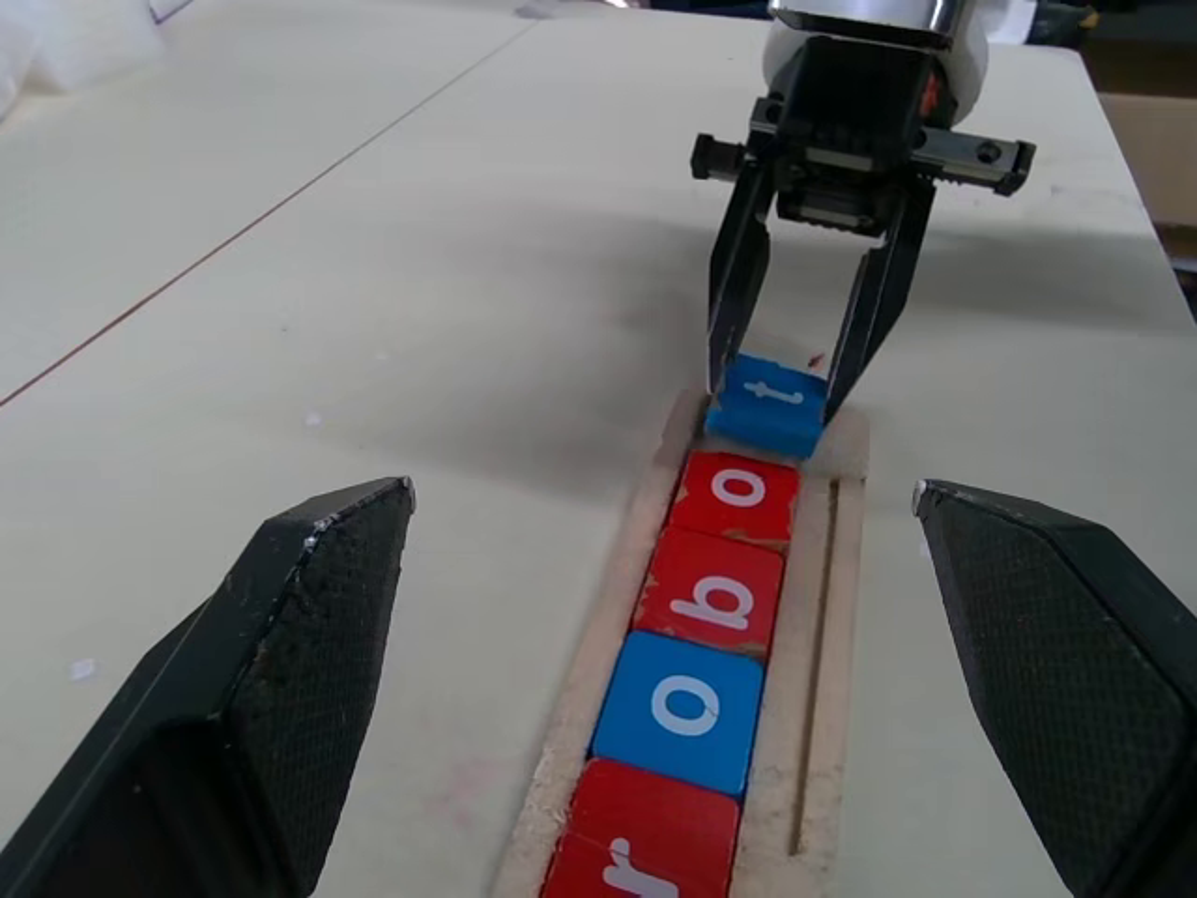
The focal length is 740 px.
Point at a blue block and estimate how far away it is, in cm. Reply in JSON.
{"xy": [683, 700], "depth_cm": 15.7}
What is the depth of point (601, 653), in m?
0.170
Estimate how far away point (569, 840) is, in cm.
13.6
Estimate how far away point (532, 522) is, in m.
0.204
